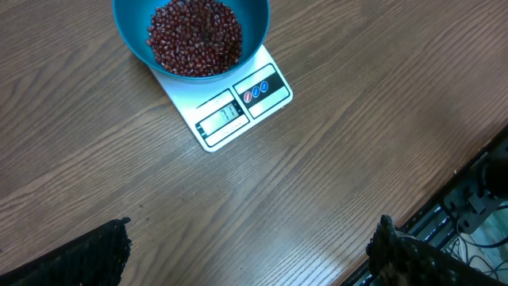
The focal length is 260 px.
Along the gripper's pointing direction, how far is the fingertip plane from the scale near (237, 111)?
27.1 centimetres
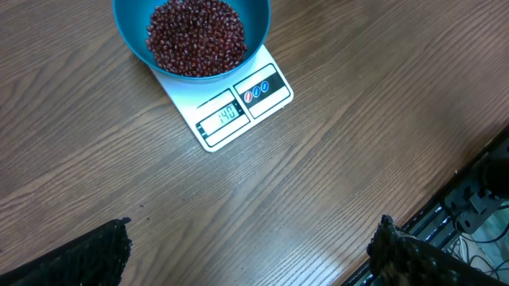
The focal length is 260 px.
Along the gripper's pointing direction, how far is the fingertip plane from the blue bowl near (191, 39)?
27.6 centimetres
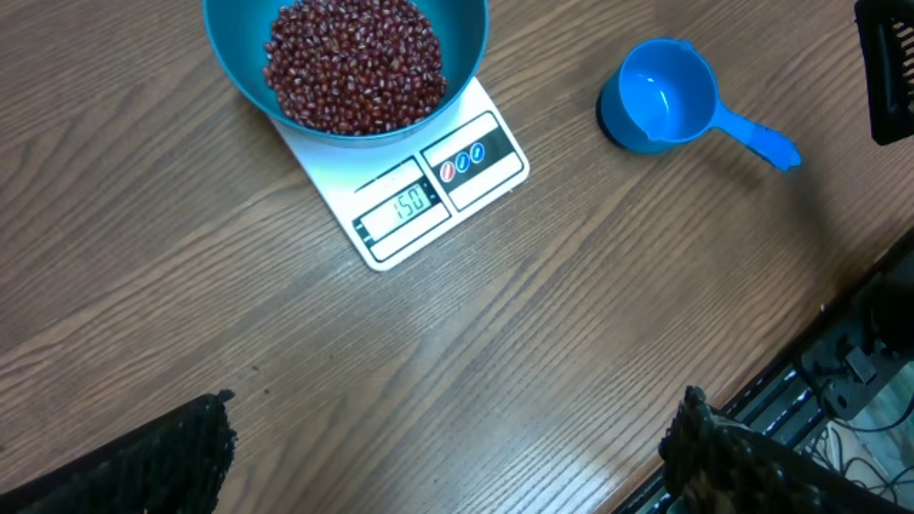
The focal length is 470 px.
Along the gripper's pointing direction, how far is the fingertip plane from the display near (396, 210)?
26.2 centimetres
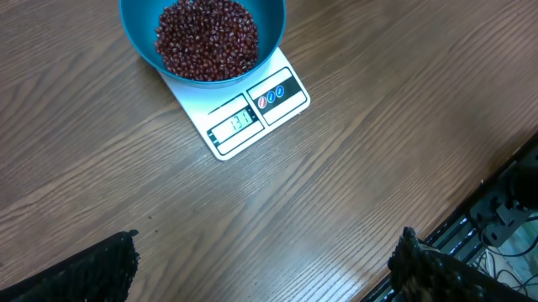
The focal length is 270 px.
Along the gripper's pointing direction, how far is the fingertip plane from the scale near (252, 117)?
27.3 centimetres
